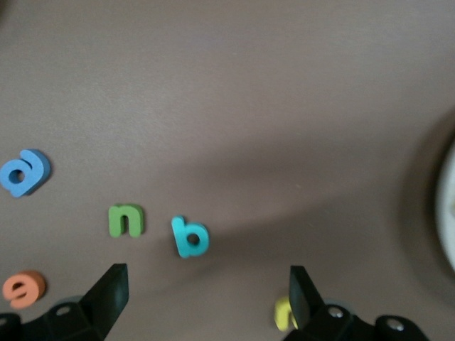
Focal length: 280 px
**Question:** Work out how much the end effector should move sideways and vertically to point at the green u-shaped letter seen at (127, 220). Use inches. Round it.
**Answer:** left: 3 in and up: 1 in

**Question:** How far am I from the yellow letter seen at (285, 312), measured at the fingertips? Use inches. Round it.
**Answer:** 4 in

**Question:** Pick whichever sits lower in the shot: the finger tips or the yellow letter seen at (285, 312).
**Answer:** the yellow letter seen at (285, 312)

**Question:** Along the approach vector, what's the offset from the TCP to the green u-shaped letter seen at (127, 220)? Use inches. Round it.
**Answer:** 2 in

